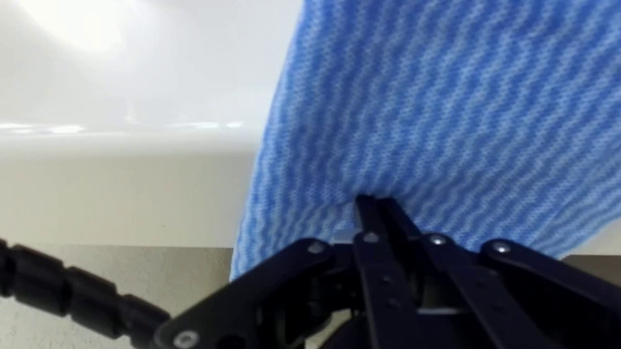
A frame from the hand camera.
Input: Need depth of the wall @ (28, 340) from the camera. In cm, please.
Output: 33.9cm
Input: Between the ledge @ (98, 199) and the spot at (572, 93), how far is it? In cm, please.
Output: 21.2cm
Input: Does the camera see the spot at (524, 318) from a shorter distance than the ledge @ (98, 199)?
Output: yep
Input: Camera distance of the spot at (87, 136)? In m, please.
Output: 0.176m
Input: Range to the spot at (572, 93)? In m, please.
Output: 0.143m
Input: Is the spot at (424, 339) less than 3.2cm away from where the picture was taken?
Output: nope
